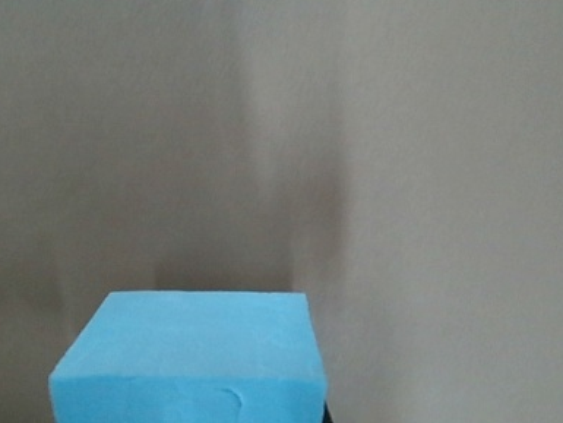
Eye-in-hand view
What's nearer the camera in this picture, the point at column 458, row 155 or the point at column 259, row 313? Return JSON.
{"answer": "point at column 259, row 313"}

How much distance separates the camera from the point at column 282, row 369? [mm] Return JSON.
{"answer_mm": 125}

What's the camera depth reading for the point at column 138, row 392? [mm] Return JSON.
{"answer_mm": 117}

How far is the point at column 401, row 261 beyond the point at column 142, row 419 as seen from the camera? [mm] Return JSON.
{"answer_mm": 75}

